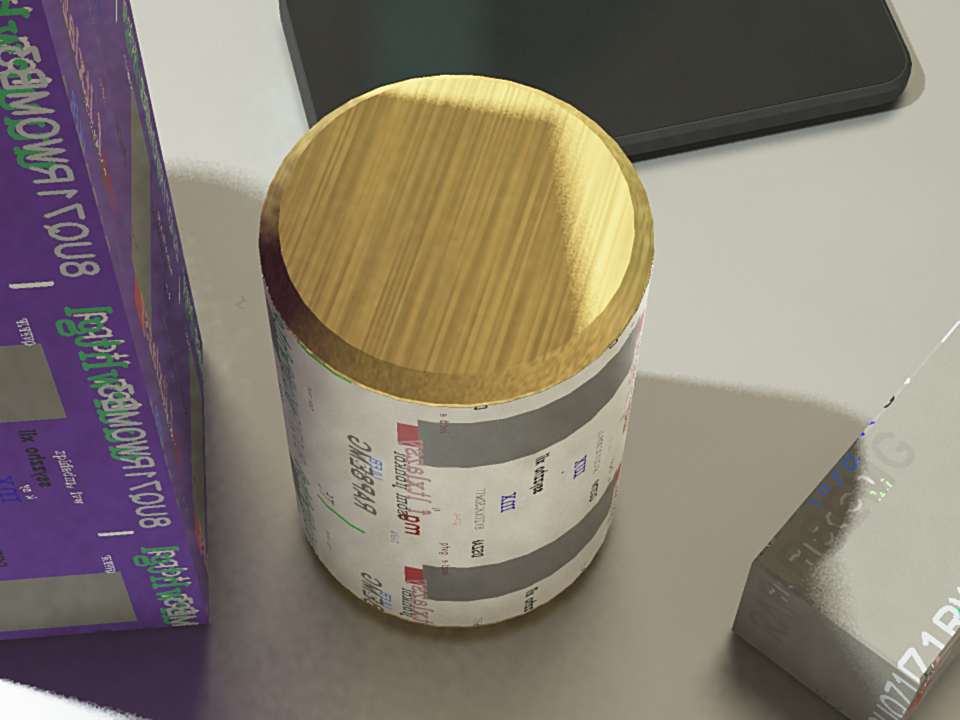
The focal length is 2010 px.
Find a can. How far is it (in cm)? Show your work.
Location: (456, 341)
Opposite edges: (269, 322), (634, 378)
Apparent size = sqrt((634 - 269)**2 + (378 - 322)**2) = 369 px
Real size ~ 7.2 cm
Distance = focal length * real size / apparent size = 2010 * 7.2 / 369 = 39.2 cm
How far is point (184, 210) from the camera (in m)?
0.506
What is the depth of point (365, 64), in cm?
52.0
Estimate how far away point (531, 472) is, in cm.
38.7
